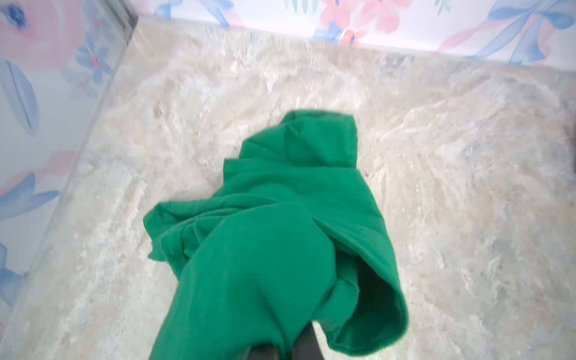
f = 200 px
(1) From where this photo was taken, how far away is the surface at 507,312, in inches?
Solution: 9.9
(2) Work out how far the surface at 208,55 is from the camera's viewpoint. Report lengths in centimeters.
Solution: 34.2
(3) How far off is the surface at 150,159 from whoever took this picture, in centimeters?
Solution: 28.9
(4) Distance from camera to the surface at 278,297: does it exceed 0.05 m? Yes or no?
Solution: yes
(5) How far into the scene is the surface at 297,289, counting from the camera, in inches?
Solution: 3.3
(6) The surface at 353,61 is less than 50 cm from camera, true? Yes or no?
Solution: yes
